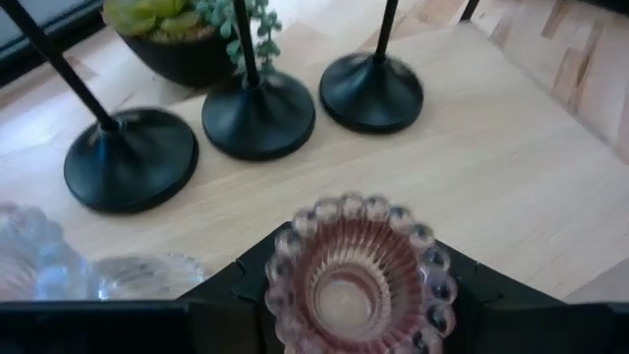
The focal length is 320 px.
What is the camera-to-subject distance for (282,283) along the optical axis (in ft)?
0.221

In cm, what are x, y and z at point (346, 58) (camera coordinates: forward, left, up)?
(21.4, -2.0, 8.2)

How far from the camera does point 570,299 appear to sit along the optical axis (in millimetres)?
155

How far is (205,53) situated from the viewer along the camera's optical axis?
9.01 inches

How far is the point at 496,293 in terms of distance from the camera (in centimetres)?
6.0

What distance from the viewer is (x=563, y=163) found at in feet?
0.639

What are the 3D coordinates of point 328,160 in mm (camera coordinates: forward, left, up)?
(189, -7, 11)

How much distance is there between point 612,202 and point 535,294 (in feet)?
0.582

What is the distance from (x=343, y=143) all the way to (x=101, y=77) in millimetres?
232

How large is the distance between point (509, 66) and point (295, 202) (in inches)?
7.77

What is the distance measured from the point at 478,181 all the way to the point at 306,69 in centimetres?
13.6

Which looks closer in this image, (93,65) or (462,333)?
(462,333)

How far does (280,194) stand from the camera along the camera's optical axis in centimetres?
17.6

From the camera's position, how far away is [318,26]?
32.8 cm

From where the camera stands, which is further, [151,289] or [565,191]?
[565,191]

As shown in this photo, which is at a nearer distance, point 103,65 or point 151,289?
point 151,289

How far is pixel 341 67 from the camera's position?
0.210 meters
